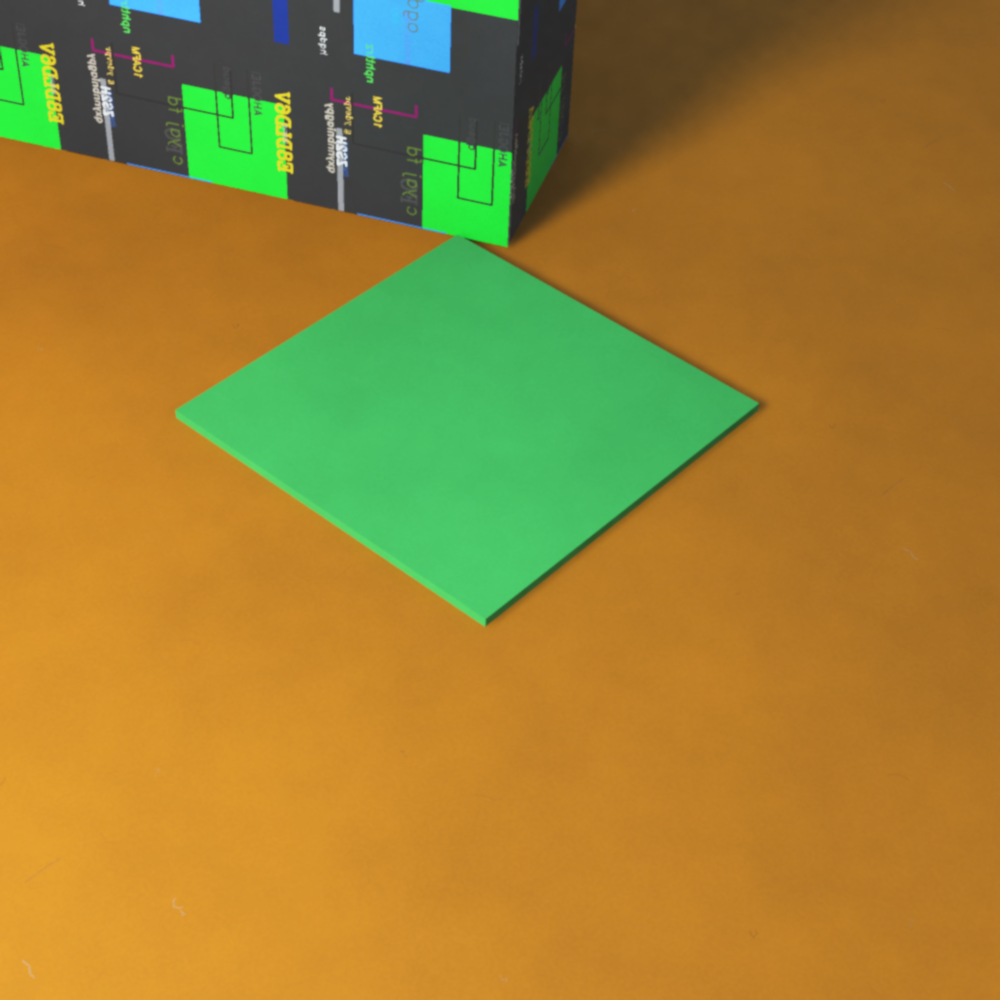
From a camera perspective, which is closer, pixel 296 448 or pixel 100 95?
pixel 296 448

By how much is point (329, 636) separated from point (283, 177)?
0.173 meters

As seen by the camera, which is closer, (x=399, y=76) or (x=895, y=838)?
(x=895, y=838)

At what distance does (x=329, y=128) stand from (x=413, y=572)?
0.152 m

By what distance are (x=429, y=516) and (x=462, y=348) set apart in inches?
2.56

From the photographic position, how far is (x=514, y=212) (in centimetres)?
57.2

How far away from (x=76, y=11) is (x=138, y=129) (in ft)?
0.125

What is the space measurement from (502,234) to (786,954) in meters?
0.241

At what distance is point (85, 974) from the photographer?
0.396 metres

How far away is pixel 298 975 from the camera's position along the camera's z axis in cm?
39.8

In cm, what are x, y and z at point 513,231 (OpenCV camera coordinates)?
(0.4, -7.6, 57.7)

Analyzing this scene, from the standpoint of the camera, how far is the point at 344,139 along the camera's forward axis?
56.7 centimetres

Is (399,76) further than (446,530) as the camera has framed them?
Yes

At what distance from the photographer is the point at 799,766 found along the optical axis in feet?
1.446

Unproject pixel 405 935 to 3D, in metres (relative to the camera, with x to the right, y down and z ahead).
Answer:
(-0.019, 0.087, 0.406)

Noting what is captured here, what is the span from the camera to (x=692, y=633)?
46.9 centimetres

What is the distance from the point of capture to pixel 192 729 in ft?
1.452

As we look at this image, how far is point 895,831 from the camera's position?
42.9cm

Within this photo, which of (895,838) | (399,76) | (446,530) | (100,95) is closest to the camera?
(895,838)

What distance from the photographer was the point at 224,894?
1.349ft

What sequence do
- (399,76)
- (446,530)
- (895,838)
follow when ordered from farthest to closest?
1. (399,76)
2. (446,530)
3. (895,838)

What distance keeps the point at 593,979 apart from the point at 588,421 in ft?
0.539

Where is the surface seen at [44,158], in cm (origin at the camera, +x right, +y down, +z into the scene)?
(-13.4, -10.1, 59.9)
